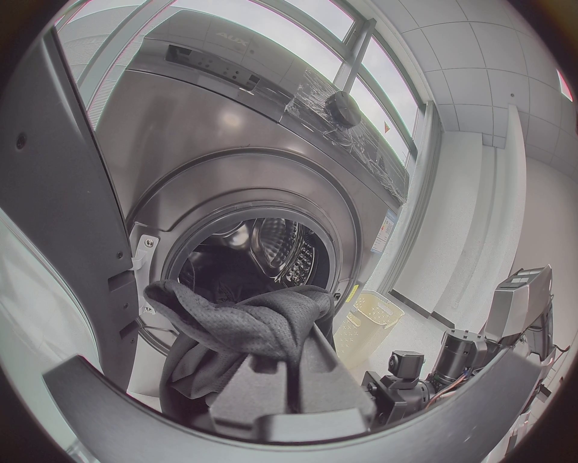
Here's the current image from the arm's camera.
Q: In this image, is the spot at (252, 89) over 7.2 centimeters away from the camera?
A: Yep
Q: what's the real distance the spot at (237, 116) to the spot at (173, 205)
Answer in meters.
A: 0.128 meters
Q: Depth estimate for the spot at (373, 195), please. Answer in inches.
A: 11.4 inches
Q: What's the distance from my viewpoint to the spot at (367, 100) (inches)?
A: 42.5 inches
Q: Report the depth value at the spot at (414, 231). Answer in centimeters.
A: 172.9 centimeters
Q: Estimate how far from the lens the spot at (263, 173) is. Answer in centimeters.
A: 19.4 centimeters
